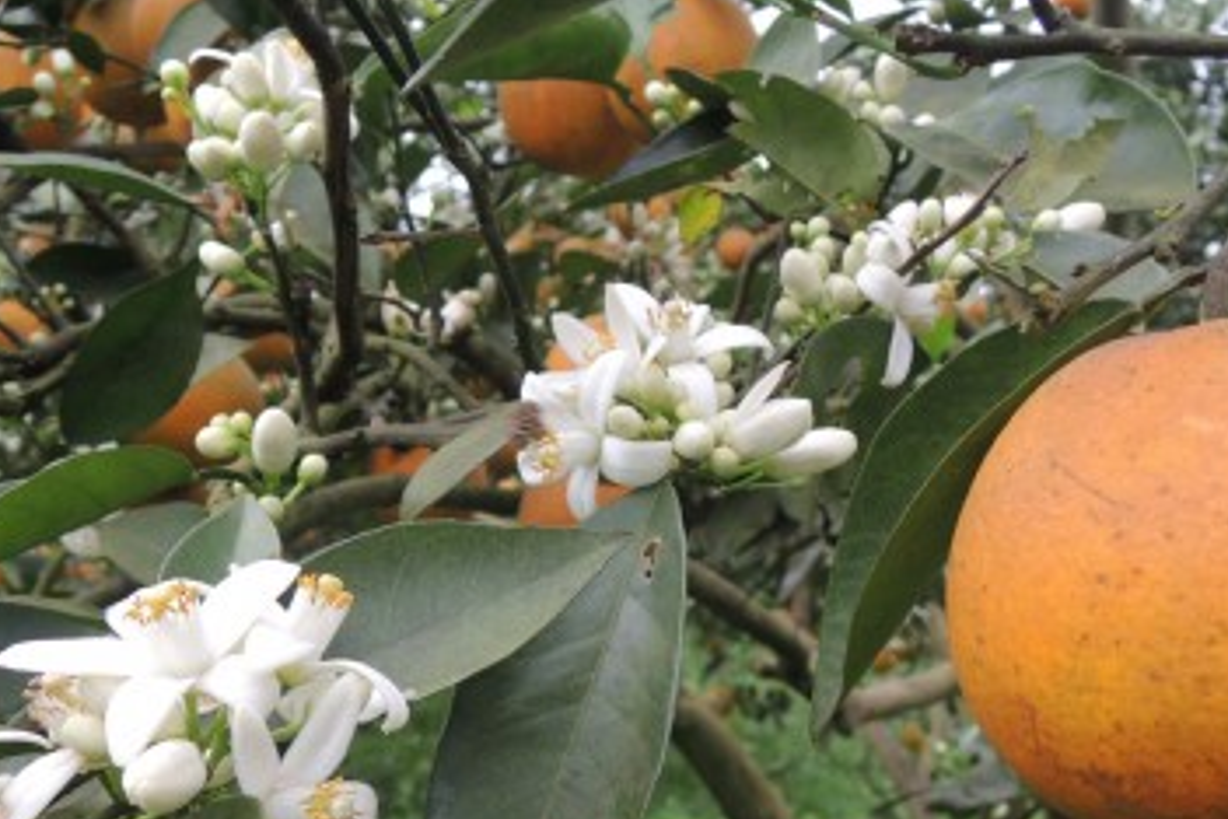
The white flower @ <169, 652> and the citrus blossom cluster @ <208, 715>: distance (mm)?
20 millimeters.
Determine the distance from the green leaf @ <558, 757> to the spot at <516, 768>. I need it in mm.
7 millimeters.
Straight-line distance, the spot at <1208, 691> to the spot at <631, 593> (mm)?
97 millimeters.
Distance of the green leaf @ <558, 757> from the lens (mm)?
373 millimeters.
